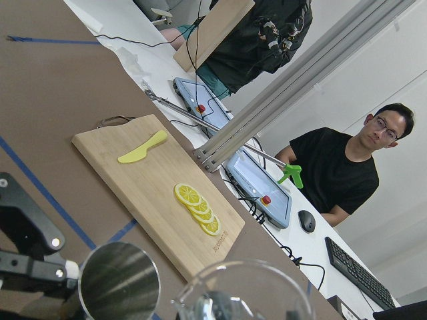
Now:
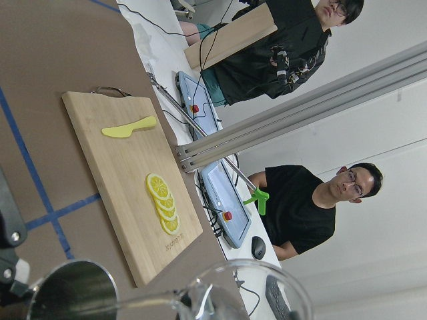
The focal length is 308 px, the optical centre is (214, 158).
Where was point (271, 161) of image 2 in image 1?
[294, 132]
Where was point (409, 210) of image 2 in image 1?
out of view
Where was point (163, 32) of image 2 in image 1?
[147, 47]
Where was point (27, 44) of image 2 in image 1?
[25, 104]
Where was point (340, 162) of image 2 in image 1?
[363, 110]
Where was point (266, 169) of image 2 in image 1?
[291, 142]
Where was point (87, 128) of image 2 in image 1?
[103, 162]
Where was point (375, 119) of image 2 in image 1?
[385, 56]
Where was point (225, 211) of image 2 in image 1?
[262, 196]
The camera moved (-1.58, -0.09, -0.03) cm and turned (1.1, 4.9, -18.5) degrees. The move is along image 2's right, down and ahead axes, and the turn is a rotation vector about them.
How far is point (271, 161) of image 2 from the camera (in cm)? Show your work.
In image 1: (294, 132)
Lens distortion: small
With the camera's turn undone = (294, 132) rotated by (-1.1, -4.9, 18.5) degrees = (270, 160)
Shift in x = 270 - 271 = -1 px, too small to triangulate
Estimated depth ≈ 263.9 cm
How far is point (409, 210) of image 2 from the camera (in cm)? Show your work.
In image 1: out of view, so can't triangulate
Estimated depth ≈ 236.2 cm
